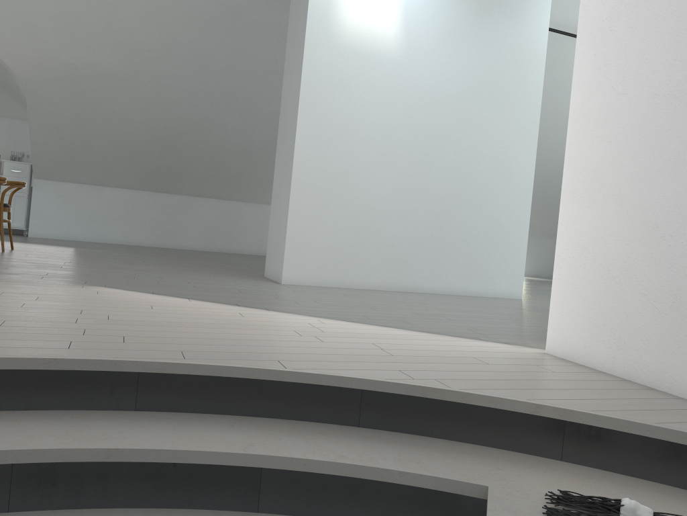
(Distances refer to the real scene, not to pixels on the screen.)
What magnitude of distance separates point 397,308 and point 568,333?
65.5 inches

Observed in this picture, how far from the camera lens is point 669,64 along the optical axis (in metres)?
2.48

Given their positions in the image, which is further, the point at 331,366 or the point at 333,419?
the point at 331,366

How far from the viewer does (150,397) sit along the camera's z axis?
2.05m

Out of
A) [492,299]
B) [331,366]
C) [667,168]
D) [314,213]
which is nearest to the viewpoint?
[331,366]

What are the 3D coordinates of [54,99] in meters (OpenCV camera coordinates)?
(-3.90, -1.89, 8.04)

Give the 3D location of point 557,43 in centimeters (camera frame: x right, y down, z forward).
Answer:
(300, -276, 836)

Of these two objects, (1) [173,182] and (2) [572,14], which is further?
(1) [173,182]

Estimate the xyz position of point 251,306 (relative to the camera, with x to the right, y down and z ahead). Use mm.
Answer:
(-570, 414, 3704)

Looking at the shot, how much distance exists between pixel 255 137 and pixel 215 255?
75.2 inches

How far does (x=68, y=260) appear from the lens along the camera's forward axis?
576 centimetres

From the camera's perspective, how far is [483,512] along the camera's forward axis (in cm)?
169

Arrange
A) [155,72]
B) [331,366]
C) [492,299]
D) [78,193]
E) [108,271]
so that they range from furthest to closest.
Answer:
[78,193] > [155,72] > [492,299] > [108,271] > [331,366]

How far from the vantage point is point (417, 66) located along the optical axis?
19.1 feet

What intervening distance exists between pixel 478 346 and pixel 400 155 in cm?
308

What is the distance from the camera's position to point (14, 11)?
22.7 ft

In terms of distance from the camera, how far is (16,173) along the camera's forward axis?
9.33 metres

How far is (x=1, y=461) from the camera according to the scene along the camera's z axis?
162 cm

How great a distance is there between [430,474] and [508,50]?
17.6 ft

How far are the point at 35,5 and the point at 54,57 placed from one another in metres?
0.74

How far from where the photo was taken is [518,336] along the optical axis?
3.51 metres

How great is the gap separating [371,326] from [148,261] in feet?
13.4

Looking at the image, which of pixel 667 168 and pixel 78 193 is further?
pixel 78 193
